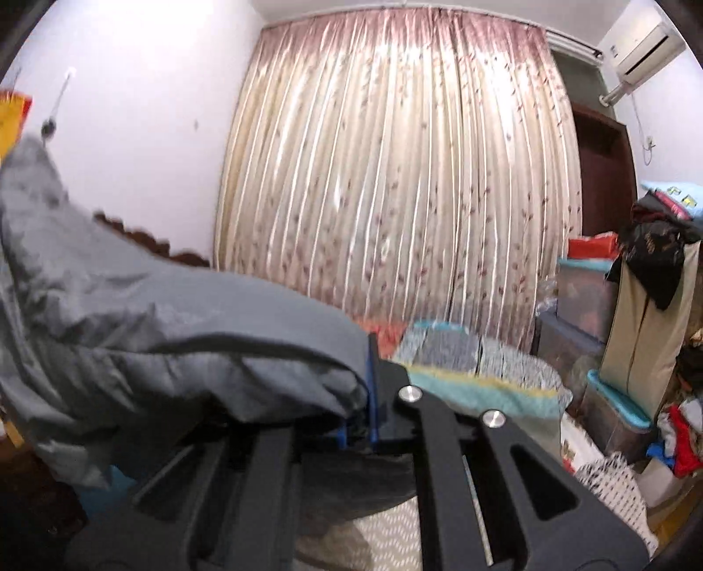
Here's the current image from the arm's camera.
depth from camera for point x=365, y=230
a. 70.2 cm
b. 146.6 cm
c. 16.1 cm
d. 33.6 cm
b
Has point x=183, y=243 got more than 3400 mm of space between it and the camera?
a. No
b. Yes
a
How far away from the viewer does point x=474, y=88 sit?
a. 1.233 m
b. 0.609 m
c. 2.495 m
a
